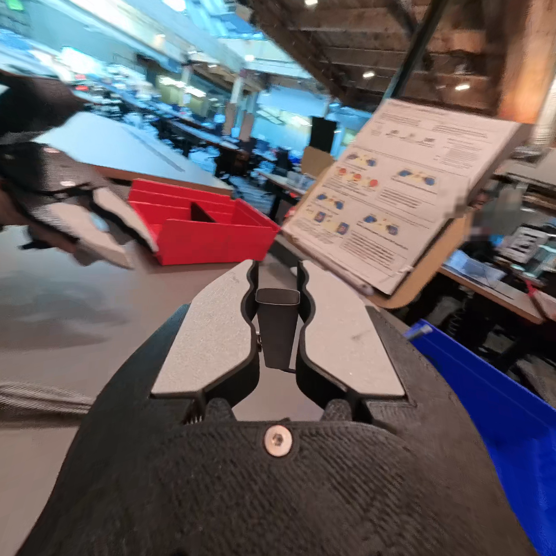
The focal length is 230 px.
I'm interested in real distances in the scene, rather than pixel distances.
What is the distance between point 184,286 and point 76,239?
0.669 ft

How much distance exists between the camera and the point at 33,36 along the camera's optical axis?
4428 millimetres

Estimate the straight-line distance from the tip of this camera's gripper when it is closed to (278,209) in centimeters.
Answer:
296.4

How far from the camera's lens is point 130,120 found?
451.0cm

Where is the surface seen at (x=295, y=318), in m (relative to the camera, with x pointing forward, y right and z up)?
(0.109, 0.008, -0.019)

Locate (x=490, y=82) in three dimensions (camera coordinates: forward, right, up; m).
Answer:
(3.522, 3.211, 2.944)

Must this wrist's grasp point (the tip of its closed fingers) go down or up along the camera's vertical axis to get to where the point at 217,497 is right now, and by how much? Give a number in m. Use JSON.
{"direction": "down", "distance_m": 0.048}

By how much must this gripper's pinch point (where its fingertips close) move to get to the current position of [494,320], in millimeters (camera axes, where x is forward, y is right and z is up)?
(1348, 1383, -279)

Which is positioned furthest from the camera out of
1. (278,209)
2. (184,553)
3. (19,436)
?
(278,209)

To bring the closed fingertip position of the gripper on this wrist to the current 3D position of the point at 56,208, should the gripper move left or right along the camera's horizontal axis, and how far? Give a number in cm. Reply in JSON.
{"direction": "left", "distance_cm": 21.9}

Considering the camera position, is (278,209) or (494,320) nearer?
(494,320)

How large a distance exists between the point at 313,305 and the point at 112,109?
604.8cm

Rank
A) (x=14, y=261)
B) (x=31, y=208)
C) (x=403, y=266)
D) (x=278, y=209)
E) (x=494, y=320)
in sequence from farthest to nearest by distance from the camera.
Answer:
(x=278, y=209) > (x=494, y=320) > (x=403, y=266) > (x=14, y=261) > (x=31, y=208)

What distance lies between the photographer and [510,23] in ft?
7.901

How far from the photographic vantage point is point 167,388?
2.52 inches

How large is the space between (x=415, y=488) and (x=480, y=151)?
637 millimetres

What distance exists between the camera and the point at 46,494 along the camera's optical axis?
0.559 ft

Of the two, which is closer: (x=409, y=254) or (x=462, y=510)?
(x=462, y=510)

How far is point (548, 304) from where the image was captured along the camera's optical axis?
1.364m

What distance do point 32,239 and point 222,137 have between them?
14.149ft

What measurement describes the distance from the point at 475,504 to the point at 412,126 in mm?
693

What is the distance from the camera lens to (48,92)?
0.185m

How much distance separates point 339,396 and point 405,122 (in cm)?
69.3

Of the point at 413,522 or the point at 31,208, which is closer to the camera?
the point at 413,522

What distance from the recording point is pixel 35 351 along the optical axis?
24.7 centimetres

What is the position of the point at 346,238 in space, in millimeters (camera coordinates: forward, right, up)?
(513, 150, 86)

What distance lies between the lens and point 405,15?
311.4 cm
